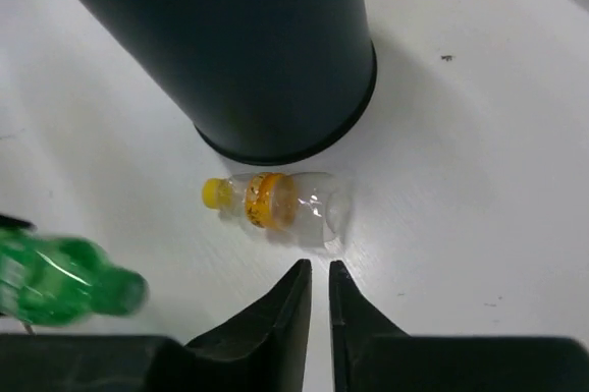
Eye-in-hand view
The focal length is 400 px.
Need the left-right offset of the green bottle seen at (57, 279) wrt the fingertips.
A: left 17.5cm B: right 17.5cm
A: left 17.5cm
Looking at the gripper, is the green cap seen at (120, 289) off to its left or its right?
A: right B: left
B: left
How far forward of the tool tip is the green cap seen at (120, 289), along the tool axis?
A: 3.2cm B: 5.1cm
B: 5.1cm
